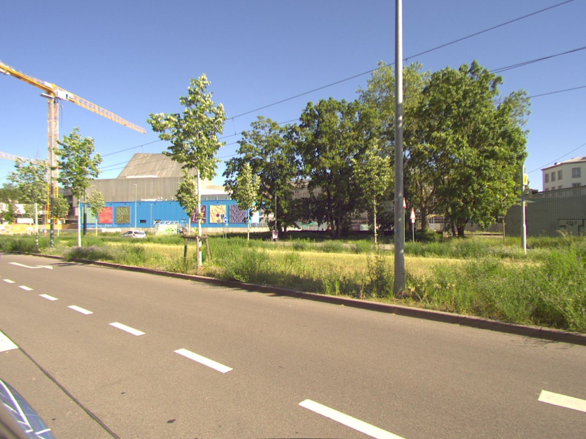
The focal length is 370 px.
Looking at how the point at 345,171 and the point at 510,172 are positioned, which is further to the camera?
the point at 345,171

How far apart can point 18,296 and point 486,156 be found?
113 feet

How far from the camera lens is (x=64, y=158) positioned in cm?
1804

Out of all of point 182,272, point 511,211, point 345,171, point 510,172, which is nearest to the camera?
point 182,272

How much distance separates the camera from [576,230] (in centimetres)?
3062

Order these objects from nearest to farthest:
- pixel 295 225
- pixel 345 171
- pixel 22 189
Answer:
pixel 22 189, pixel 345 171, pixel 295 225

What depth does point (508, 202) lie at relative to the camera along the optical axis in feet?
93.2

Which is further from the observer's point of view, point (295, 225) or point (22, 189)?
point (295, 225)

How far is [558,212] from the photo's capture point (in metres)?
31.5

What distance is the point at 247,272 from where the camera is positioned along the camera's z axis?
8.50 meters

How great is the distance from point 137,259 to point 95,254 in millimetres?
4273

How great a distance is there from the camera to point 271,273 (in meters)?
9.09

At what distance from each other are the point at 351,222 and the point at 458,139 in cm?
1655

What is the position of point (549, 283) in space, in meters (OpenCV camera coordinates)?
(3.69, 0.90, 5.16)

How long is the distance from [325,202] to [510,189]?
22.3 metres

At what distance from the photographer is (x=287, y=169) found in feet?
129

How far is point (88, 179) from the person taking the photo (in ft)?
61.1

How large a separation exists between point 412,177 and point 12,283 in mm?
43406

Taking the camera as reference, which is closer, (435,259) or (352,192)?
(435,259)

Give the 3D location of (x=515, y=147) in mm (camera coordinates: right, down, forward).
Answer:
(19046, -5999, 30722)

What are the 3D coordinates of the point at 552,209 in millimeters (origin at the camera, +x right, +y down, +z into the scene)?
(23103, -878, 31858)

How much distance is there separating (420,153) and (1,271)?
29468 millimetres

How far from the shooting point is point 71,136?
1842 cm
